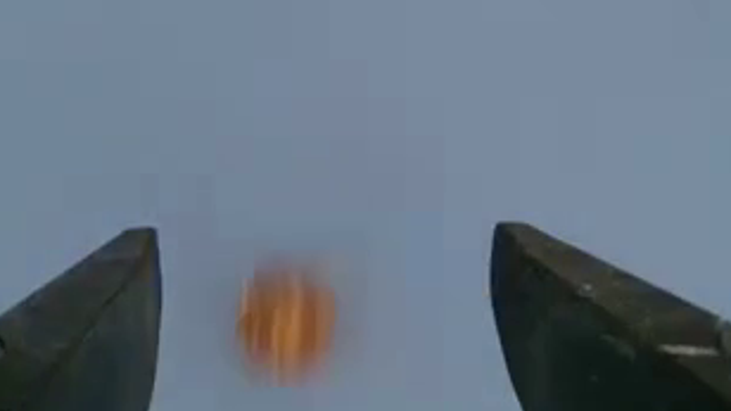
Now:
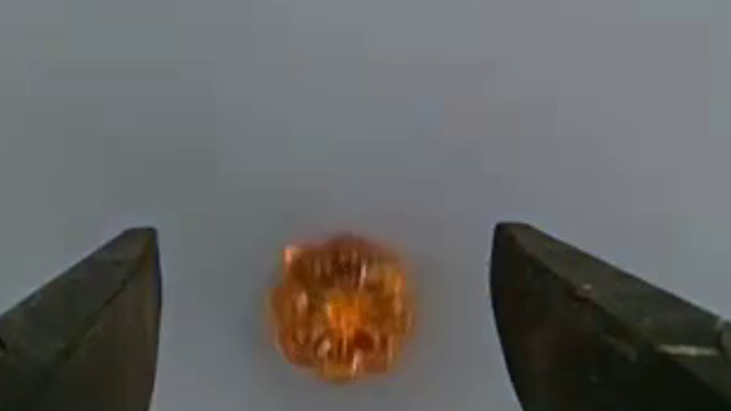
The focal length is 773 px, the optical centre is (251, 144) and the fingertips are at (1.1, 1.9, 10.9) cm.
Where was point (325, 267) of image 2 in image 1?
[276, 293]
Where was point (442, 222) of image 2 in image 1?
[376, 249]
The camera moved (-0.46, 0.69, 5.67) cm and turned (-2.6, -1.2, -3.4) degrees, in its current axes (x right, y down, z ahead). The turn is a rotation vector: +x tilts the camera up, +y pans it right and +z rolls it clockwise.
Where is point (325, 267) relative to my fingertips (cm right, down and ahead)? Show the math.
In image 1: (276, 293)
Lens distortion: small
Corrected for the turn = (276, 293) rotated by (2.6, 1.2, 3.4) degrees = (284, 259)
Disparity in x = 284 - 325 = -41 px
Pixels from centre = 284 - 251 = 33 px
Depth = (focal length × move right - pixels from centre × move ahead) / disparity = (773 × (-0.46) - 33 × 5.67) / (-41) = (-355.58 - 187.11) / (-41) = -542.69 / (-41) = 13.2 cm
Right of the camera = (x - centre x) × depth / focal length = (325 - 251) × 13.2 / 773 = 1.3 cm
Down from the camera = (y - centre y) × depth / focal length = (267 - 144) × 13.2 / 773 = 2.1 cm
From the fingertips = (right, down, depth) - fingertips = (1.3, 2.1, 13.2) - (1.1, 1.9, 10.9) = (0.2, 0.2, 2.3) cm
Between the fingers? no
